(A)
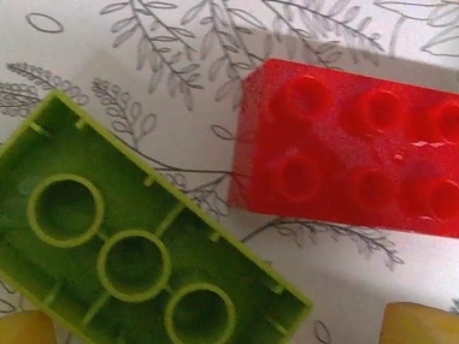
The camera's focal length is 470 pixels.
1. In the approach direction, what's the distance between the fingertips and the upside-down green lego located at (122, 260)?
0.7 cm
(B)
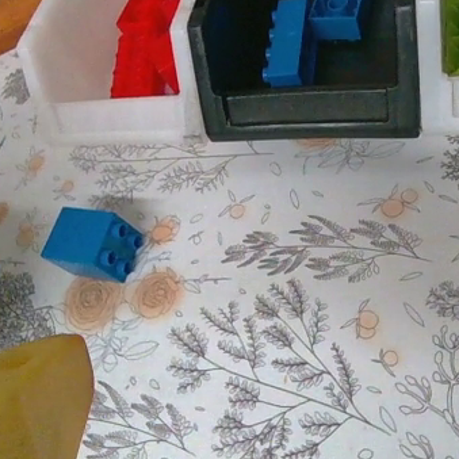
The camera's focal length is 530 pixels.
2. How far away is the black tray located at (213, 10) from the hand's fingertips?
23.9 cm
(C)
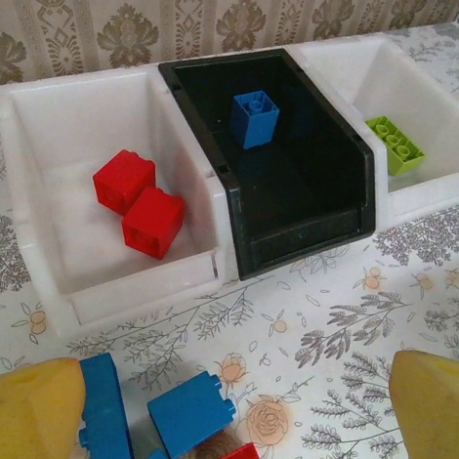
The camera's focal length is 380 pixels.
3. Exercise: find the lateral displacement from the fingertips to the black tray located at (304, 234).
Right 5.2 cm
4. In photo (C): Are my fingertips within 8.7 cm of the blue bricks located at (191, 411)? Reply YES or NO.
NO
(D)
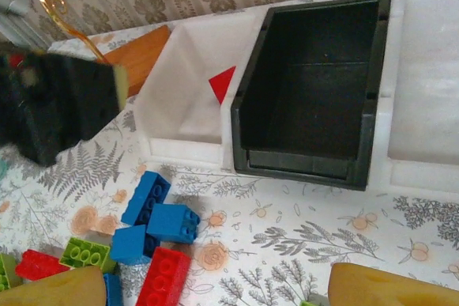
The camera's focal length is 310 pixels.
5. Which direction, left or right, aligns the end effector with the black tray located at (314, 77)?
Right
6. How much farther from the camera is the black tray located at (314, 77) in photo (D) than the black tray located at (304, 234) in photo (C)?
8.7 cm
